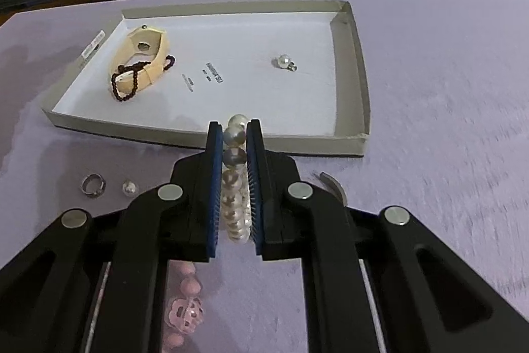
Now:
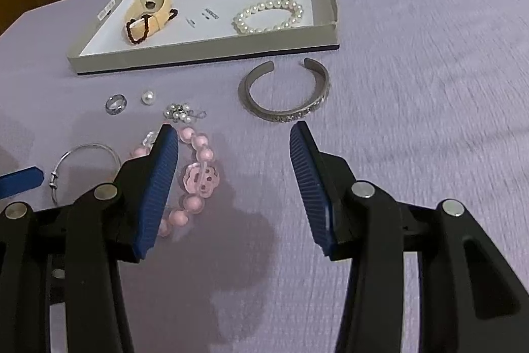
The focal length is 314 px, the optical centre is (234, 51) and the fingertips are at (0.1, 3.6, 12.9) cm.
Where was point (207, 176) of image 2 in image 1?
[192, 312]
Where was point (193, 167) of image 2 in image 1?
[176, 301]
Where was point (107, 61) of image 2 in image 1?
[86, 125]
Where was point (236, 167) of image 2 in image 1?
[225, 302]
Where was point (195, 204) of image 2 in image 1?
[177, 342]
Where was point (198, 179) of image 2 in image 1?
[182, 313]
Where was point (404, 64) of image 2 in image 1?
[433, 190]
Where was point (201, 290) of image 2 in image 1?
out of view
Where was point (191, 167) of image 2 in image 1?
[173, 300]
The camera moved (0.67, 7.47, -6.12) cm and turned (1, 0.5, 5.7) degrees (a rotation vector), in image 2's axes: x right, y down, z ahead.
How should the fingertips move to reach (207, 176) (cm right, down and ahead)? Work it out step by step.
Match in image 1: (192, 312)
Lens distortion: too large to triangulate
Depth ≈ 19.2 cm
Right of the camera ≈ -1.7 cm
Down from the camera ≈ 8.1 cm
From the fingertips = (right, down, depth) - fingertips = (-1.7, 8.1, 19.2) - (0.1, 3.6, 12.9) = (-1.8, 4.5, 6.3) cm
Between the fingers? no
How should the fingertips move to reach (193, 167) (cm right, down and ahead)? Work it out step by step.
Match in image 1: (176, 301)
Lens distortion: too large to triangulate
Depth ≈ 19.9 cm
Right of the camera ≈ -2.8 cm
Down from the camera ≈ 7.8 cm
From the fingertips = (right, down, depth) - fingertips = (-2.8, 7.8, 19.9) - (0.1, 3.6, 12.9) = (-2.9, 4.2, 7.0) cm
Between the fingers? no
